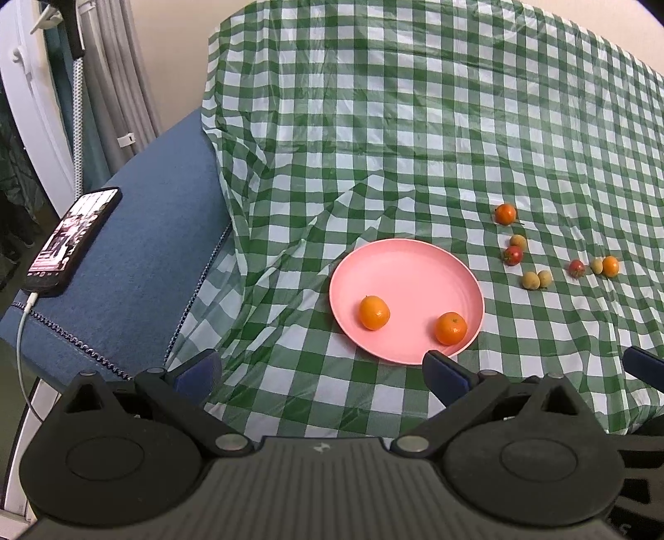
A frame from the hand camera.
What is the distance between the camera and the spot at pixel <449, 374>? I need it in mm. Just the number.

109

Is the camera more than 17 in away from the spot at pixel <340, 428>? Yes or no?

no

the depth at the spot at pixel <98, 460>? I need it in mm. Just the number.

42

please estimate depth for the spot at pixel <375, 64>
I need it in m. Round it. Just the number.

0.51

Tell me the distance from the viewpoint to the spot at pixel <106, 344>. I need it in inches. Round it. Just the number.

9

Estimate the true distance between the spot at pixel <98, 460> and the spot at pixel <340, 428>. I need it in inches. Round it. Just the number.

11

